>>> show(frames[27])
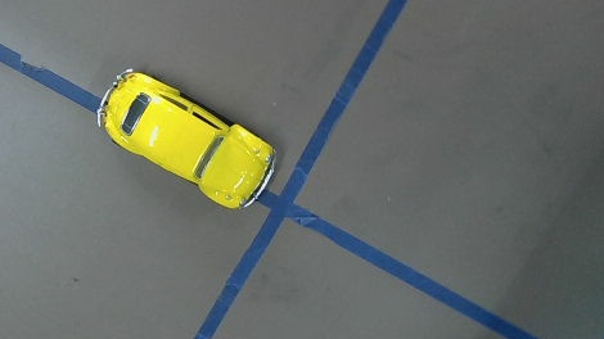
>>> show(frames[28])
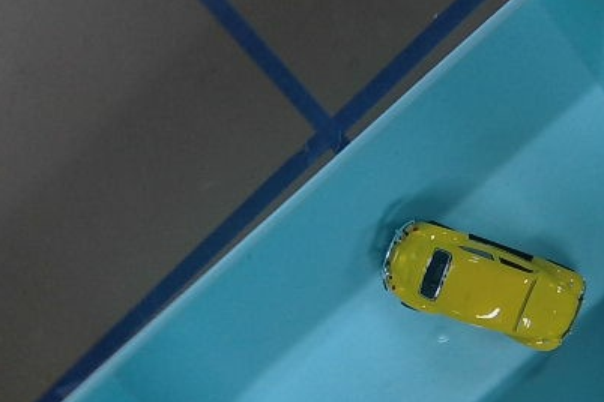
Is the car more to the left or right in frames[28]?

Right

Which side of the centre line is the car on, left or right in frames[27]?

Left

